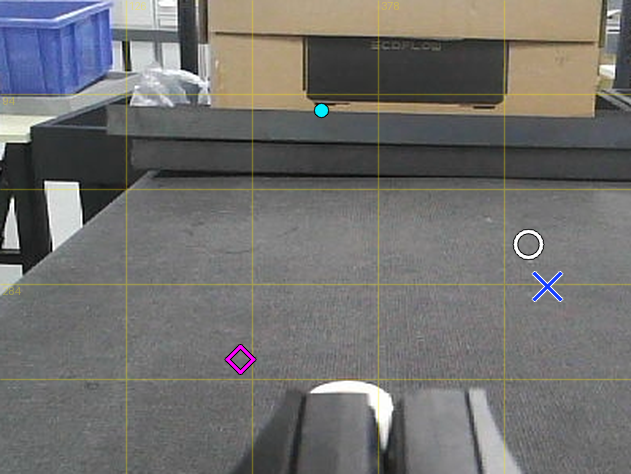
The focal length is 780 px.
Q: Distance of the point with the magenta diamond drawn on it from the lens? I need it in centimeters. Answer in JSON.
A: {"estimate_cm": 50.9}
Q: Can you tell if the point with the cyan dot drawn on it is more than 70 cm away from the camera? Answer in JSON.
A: {"estimate": true}
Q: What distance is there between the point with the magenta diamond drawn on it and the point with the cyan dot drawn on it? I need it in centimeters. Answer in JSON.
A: {"estimate_cm": 46.8}
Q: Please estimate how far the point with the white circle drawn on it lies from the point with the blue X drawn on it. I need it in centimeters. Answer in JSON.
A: {"estimate_cm": 9.7}
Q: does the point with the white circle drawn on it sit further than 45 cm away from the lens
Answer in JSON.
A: {"estimate": true}
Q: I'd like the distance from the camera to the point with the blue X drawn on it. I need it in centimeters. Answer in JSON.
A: {"estimate_cm": 61.3}
